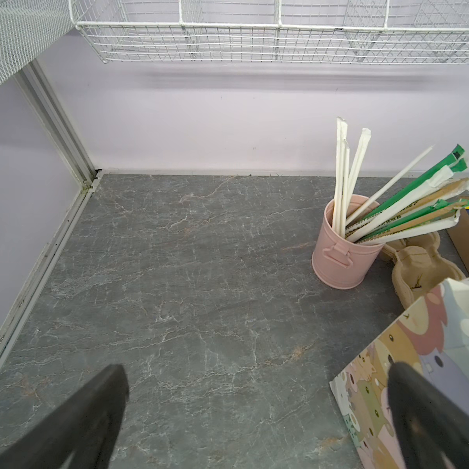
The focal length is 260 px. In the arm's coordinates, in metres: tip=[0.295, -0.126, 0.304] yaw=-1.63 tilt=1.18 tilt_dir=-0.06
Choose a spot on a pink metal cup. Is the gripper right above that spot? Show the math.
Pink metal cup: pixel (341, 259)
Going straight down, the gripper lands at: (244, 447)
Offset right in the picture: about 0.140 m
Offset up in the picture: about 0.198 m
Picture right, in the arm's axes = (cos(yaw), sin(yaw)) = (cos(-1.63), sin(-1.63)) = (-0.059, -0.998)
Picture up, in the arm's axes = (-sin(yaw), cos(yaw)) = (0.998, -0.059)
Move = offset right * picture right + offset up * picture up = 0.140 * (-0.059, -0.998) + 0.198 * (0.998, -0.059) = (0.189, -0.151) m
Target = tip + move = (0.295, -0.126) + (0.189, -0.151) = (0.484, -0.277) m
Length of the move = sqrt(0.189^2 + (-0.151)^2) = 0.242 m
Lined up (within 0.02 m)? 0.242 >= 0.02, so no
